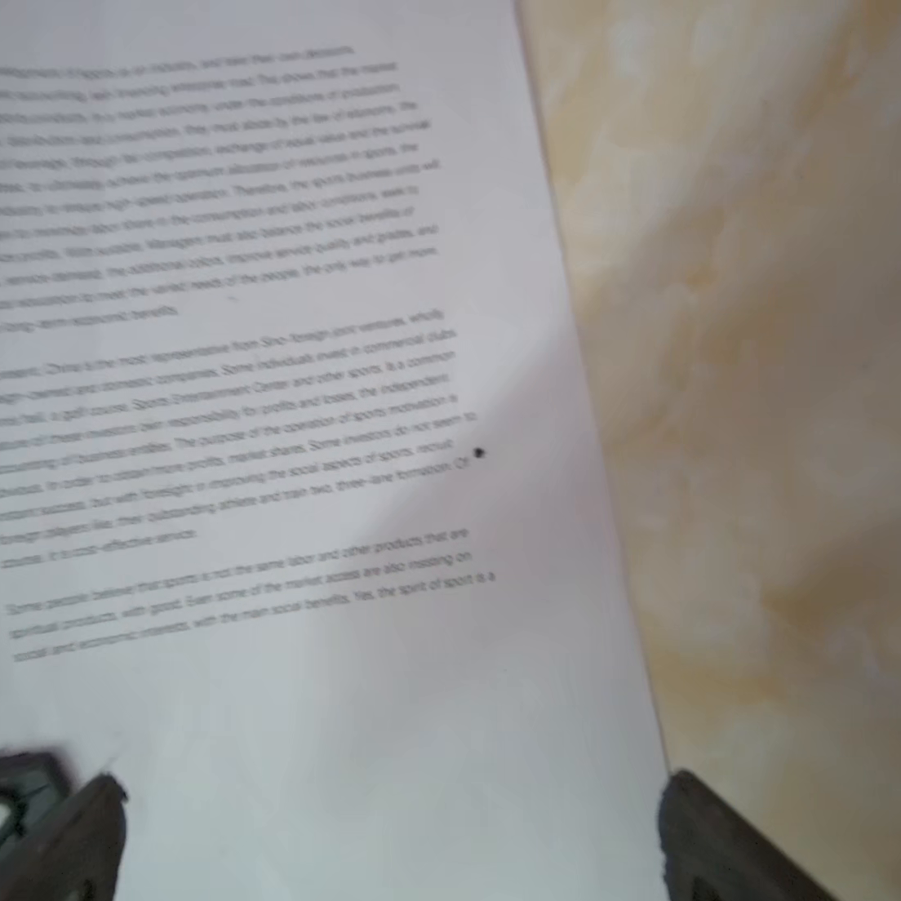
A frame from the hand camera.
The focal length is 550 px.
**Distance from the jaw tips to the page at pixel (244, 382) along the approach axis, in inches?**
Around 3.7 inches to go.

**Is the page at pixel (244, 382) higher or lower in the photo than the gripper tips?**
In the photo, the page at pixel (244, 382) appears higher than the gripper tips.

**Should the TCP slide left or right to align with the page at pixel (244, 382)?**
For the page at pixel (244, 382), it's left.

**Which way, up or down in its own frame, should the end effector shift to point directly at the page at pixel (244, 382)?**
Move up.

